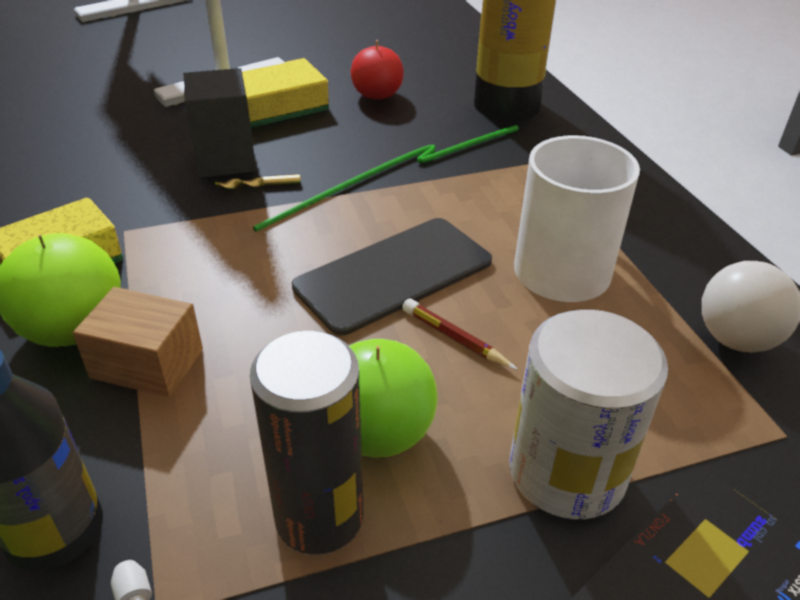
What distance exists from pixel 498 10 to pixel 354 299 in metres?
0.366

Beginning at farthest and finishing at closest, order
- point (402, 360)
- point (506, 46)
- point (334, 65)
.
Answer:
point (334, 65) → point (506, 46) → point (402, 360)

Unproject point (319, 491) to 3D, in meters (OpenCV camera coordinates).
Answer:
(-0.042, 0.099, 0.390)

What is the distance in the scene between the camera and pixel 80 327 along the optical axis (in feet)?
1.667

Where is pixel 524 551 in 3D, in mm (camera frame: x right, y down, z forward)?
(73, 147, 440)

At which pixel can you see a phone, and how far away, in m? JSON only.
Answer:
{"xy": [389, 275], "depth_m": 0.614}

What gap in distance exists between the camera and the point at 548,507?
0.450m

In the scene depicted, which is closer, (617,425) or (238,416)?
(617,425)

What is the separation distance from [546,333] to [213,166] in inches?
17.21

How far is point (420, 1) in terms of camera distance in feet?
3.637

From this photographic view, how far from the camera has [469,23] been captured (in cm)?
104.7

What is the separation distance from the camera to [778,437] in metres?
0.504

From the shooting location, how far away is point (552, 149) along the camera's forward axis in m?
0.597

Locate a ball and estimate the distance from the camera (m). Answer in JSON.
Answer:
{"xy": [751, 306], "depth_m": 0.523}

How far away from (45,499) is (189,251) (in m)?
0.293

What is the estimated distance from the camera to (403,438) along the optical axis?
45.4 cm

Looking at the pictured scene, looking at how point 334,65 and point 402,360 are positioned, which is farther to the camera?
point 334,65

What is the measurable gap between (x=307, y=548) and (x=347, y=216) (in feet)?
1.123

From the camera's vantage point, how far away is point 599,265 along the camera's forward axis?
585 millimetres
